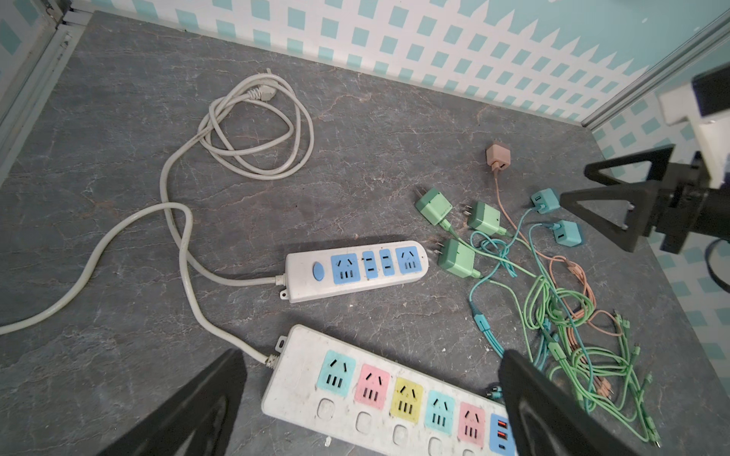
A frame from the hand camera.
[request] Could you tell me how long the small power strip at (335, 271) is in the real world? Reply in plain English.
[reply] Along its longest axis, the small power strip at (335, 271) measures 18.9 cm.
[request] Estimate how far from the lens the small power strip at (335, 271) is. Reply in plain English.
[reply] Relative to the camera, the small power strip at (335, 271) sits at a depth of 31.4 cm.
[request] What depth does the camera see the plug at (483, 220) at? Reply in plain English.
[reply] The camera depth at the plug at (483, 220) is 42.7 cm.
